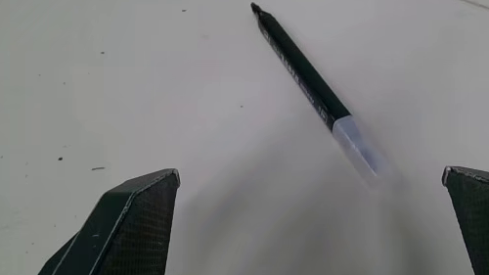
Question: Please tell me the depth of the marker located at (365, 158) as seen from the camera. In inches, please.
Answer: approximately 5.9in

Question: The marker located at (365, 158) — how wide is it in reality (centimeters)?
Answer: approximately 1.0cm

